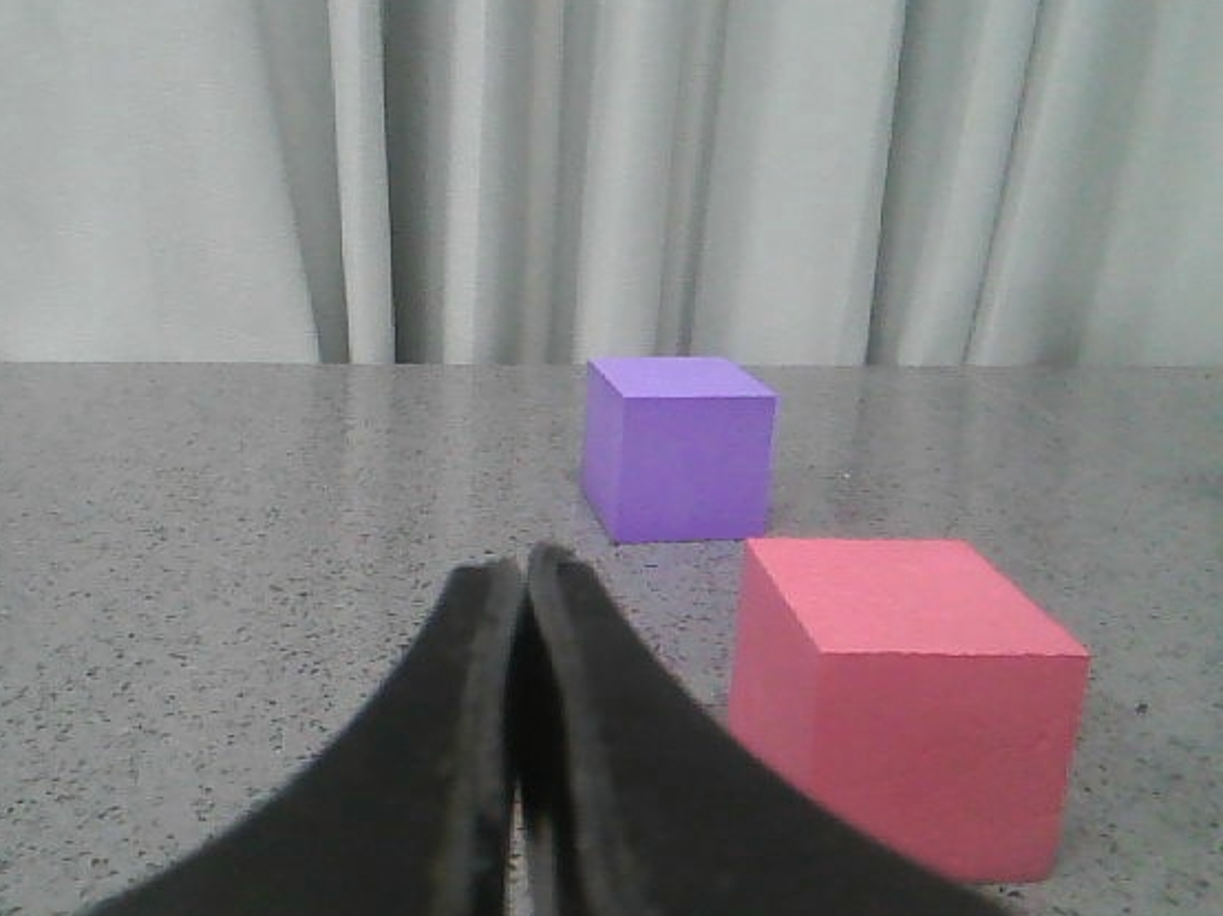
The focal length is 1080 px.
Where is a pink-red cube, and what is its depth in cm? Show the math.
Position in the image: (906, 685)
Endpoints: (730, 684), (1075, 723)
Size in the image = √((1075 - 730)² + (723 - 684)²) = 347 px
Physical size ≈ 8.2 cm
Depth = focal length · physical size / size in the image = 1080 · 8.2 / 347 = 25.5 cm
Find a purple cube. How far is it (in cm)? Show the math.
Position in the image: (676, 466)
Endpoints: (583, 450), (771, 450)
Size in the image = 771 - 583 = 188 px
Physical size ≈ 7.9 cm
Depth = focal length · physical size / size in the image = 1080 · 7.9 / 188 = 45.4 cm
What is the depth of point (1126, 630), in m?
0.37
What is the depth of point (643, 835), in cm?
6.6
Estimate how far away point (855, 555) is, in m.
0.28
